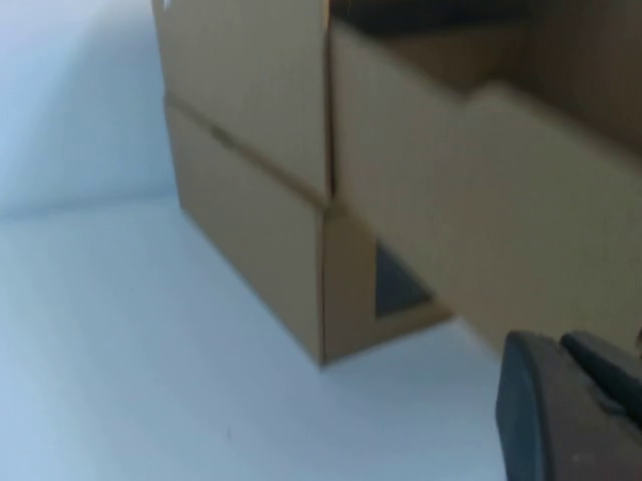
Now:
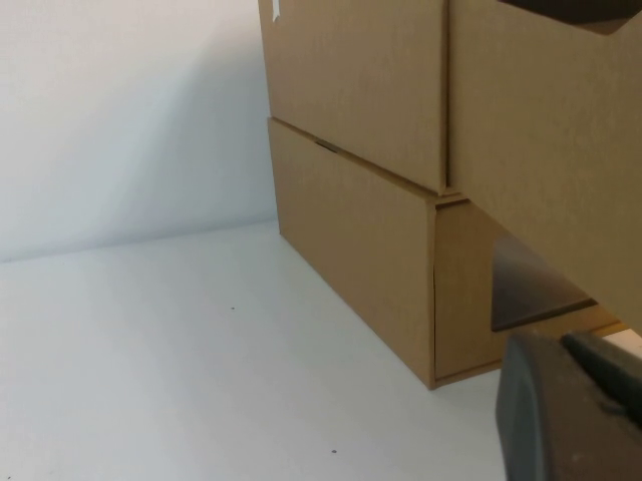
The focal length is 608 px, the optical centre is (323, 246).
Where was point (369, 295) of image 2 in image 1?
[267, 281]
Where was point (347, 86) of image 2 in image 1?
[241, 88]
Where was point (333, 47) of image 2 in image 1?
[226, 47]
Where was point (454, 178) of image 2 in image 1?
[339, 194]
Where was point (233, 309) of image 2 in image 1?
[137, 295]
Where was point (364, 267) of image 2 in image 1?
[262, 256]
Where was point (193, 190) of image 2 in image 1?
[88, 166]
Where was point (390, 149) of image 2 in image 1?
[282, 156]
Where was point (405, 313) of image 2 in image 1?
[299, 303]
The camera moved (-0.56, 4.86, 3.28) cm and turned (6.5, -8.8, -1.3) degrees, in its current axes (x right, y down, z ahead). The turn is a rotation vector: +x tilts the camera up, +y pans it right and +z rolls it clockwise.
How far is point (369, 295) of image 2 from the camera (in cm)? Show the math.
In image 1: (267, 281)
Lens distortion: small
With the camera's turn undone = (267, 281) rotated by (-6.5, 8.8, 1.3) degrees = (359, 351)
Parallax in y = 351 - 295 = 56 px
Pixels from centre = 351 - 246 = 105 px
Depth = (focal length * move down - pixels from centre * move ahead) / parallax = (608 * 4.86 - 105 * 3.28) / 56 = (2954.88 - 344.4) / 56 = 2610.48 / 56 = 46.6 cm
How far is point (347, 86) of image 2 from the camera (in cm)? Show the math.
In image 1: (241, 88)
Lens distortion: small
With the camera's turn undone = (241, 88) rotated by (-6.5, 8.8, 1.3) degrees = (338, 160)
Parallax in y = 160 - 86 = 74 px
Pixels from centre = 160 - 246 = -86 px
Depth = (focal length * move down - pixels from centre * move ahead) / parallax = (608 * 4.86 - (-86) * 3.28) / 74 = (2954.88 - (-282.08)) / 74 = 3236.96 / 74 = 43.7 cm
